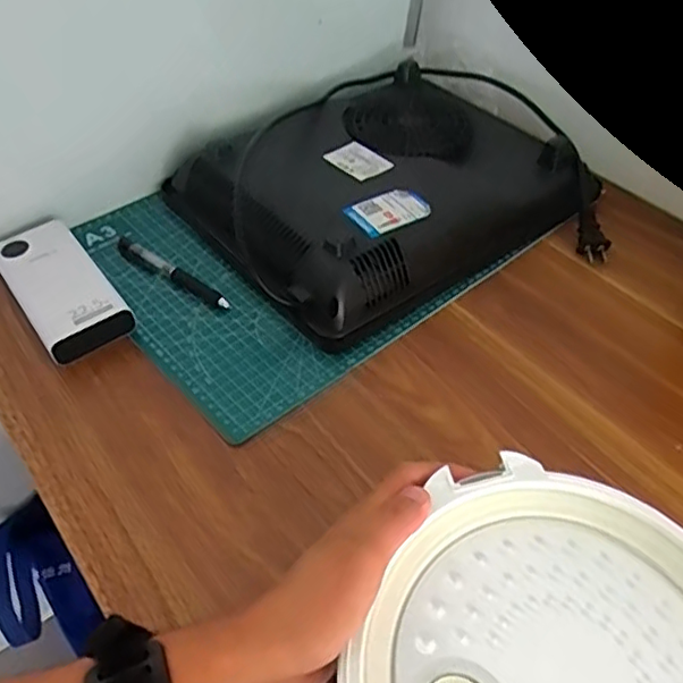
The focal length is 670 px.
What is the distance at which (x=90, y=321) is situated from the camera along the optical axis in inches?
19.86

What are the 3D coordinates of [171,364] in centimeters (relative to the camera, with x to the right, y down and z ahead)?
(-12.9, 1.8, 50.8)

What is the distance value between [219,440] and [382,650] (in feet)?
0.64

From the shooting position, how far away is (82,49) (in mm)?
443

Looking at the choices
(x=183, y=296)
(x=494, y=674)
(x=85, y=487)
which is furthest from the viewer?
(x=183, y=296)

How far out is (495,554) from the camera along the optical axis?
13.76 inches

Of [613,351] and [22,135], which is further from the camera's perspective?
[613,351]

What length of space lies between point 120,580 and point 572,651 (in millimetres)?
254

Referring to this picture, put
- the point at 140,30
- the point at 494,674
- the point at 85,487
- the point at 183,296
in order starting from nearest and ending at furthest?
the point at 494,674 → the point at 85,487 → the point at 140,30 → the point at 183,296

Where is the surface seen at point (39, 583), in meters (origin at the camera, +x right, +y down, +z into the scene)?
(-0.394, 0.316, 0.871)

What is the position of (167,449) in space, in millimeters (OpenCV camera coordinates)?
(-118, 73, 452)

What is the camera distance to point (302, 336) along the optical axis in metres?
0.53

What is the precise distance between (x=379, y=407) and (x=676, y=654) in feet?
0.76

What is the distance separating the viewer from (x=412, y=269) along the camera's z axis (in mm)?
546

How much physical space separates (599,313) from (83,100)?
441 mm

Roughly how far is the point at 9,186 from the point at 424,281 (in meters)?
0.33

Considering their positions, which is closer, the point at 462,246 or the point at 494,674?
the point at 494,674

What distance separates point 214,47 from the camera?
0.59m

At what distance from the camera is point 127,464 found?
44.5cm

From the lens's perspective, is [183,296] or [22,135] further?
[183,296]

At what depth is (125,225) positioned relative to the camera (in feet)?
2.05

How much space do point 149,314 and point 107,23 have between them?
214mm

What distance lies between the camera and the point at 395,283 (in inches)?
21.09
